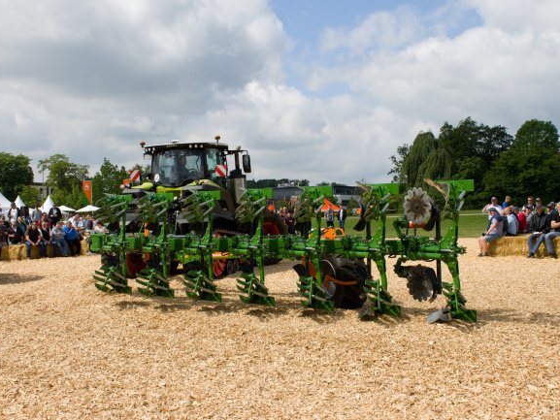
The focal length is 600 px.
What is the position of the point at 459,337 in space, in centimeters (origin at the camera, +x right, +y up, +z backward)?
(171, -121, -572)

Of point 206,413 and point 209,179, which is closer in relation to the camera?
point 206,413

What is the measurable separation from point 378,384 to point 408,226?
2.41 m

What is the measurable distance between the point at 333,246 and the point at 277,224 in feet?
16.1

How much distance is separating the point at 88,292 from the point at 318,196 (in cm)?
397

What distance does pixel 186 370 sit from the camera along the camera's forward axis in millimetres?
4985

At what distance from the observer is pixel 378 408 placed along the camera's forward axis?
13.4 feet

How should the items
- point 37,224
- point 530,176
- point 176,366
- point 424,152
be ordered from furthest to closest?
point 530,176
point 424,152
point 37,224
point 176,366

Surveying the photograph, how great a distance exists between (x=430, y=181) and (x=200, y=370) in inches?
125

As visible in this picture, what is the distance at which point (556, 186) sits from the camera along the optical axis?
166 ft

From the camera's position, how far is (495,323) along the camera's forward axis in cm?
627

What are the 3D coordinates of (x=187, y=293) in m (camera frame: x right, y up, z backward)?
(-1.18, -1.07, -7.64)

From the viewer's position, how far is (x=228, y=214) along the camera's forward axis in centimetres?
1058

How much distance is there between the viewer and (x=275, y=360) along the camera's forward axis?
17.2 feet

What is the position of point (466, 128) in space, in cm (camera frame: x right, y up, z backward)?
(1966, 860, -6356)

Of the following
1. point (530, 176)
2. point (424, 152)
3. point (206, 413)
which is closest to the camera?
point (206, 413)

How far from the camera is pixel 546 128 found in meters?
66.3

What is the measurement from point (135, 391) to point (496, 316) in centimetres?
413

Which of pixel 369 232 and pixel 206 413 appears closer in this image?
pixel 206 413

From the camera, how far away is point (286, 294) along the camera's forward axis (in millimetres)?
8620

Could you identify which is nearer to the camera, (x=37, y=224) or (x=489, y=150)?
(x=37, y=224)

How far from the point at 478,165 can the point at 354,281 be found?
163 feet

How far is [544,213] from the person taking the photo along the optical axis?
1381cm
